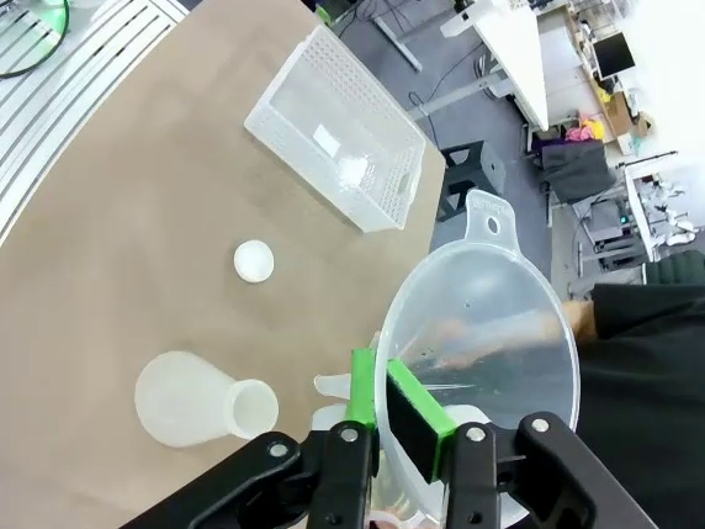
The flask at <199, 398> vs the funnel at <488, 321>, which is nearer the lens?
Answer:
funnel
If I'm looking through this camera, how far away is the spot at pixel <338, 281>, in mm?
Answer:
666
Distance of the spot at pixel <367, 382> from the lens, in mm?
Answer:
127
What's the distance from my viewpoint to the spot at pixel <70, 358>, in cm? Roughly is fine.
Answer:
38
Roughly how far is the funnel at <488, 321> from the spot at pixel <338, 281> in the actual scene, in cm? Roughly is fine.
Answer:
50
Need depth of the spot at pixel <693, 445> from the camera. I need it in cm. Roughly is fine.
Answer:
44
